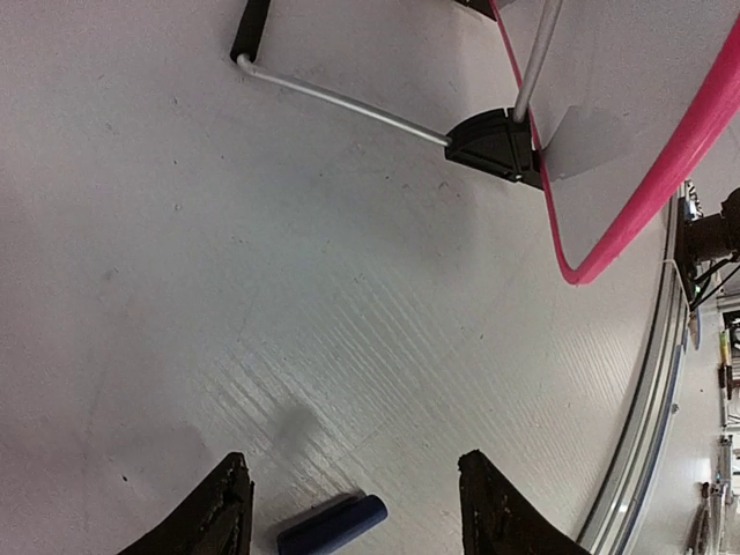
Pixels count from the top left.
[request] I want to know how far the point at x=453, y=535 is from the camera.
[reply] 0.15 m
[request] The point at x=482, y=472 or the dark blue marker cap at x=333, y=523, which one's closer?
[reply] the point at x=482, y=472
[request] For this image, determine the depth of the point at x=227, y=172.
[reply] 0.13 m
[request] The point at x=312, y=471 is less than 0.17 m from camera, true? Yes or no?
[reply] yes
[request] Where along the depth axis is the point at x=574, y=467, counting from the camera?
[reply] 0.21 m
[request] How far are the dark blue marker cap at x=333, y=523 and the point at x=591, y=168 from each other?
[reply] 0.14 m
